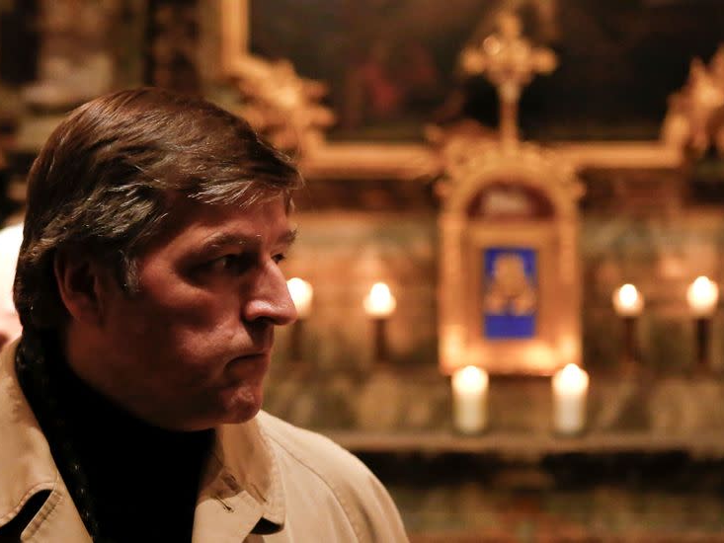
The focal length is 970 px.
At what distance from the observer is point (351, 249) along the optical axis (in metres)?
4.59

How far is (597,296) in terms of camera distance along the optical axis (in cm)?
455

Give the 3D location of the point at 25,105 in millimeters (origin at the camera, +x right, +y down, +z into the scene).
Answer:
(-1555, -769, 4481)

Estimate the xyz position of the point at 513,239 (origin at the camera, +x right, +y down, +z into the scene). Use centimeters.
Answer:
(68, -15, 442)

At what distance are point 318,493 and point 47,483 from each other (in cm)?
35

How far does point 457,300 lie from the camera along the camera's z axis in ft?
14.5

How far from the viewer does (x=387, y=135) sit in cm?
460

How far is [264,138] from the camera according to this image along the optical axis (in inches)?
45.4

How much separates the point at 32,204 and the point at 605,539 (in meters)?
3.45

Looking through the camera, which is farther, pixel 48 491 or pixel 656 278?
pixel 656 278

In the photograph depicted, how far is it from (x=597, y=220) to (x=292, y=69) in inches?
63.0

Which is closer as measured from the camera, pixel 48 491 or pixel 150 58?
pixel 48 491

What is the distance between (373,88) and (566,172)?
0.99 m

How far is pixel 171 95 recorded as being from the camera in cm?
113

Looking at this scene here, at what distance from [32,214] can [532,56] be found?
3636 mm

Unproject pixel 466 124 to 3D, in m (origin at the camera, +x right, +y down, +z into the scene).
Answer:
(0.49, -0.69, 4.58)

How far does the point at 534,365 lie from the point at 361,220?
3.46 feet

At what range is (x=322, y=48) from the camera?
4.61m

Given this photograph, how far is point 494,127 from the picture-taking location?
457 cm

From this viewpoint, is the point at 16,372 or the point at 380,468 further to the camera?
the point at 380,468

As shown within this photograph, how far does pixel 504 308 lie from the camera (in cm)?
443
